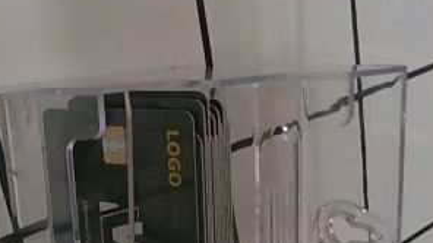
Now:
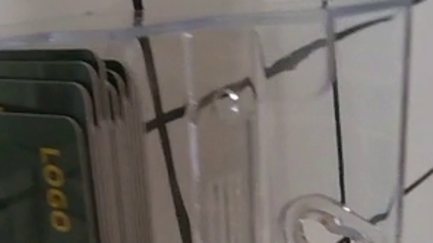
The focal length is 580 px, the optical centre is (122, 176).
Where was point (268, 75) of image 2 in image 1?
[309, 117]
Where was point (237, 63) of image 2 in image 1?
[288, 107]
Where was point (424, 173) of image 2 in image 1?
out of view
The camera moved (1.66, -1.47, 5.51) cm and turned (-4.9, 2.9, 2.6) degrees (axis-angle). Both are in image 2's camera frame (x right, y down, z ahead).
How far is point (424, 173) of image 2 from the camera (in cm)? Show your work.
In image 1: out of view, so can't triangulate
Estimated depth ~ 32.3 cm
